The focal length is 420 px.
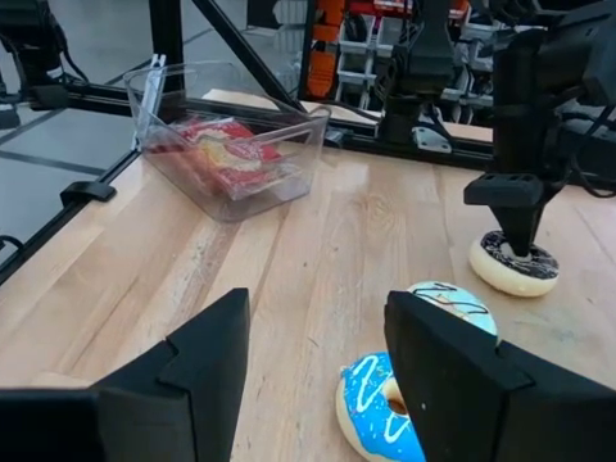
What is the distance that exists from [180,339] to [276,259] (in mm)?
355

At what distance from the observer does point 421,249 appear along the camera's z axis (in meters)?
0.47

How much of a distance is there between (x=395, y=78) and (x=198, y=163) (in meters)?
0.30

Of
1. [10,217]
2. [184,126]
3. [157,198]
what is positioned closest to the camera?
[157,198]

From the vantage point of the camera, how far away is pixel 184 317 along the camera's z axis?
351mm

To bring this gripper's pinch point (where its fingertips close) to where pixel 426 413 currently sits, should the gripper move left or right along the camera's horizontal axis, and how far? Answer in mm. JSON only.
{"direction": "right", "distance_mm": 22}

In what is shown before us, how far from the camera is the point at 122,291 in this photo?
36.6cm

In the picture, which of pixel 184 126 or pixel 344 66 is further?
pixel 344 66

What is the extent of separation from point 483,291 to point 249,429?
26.9 centimetres

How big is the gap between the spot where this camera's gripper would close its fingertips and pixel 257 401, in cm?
21.9

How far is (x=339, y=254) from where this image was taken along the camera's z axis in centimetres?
44.5

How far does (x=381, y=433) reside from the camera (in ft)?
0.85

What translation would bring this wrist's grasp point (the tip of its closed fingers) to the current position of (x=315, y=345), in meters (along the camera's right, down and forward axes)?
(0.004, 0.076, 0.235)

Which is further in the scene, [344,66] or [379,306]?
[344,66]

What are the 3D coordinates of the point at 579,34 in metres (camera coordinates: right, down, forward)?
(0.200, -0.146, 0.320)

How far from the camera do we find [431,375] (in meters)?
0.08

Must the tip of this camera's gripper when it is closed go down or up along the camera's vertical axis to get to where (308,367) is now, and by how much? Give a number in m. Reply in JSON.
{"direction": "down", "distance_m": 0.089}

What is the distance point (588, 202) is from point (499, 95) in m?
0.31

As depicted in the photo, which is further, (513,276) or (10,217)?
(10,217)

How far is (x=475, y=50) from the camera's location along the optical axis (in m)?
1.95

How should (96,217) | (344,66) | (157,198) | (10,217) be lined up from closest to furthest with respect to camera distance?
(96,217) < (157,198) < (10,217) < (344,66)

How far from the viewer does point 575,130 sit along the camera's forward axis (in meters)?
0.38

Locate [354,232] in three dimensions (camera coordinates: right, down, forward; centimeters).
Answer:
(5.3, 0.2, 48.0)

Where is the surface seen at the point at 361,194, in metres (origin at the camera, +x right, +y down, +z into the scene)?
(0.069, -0.048, 0.551)

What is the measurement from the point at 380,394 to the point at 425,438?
0.21 metres

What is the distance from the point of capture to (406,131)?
0.64 meters

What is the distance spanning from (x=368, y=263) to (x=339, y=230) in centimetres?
6.2
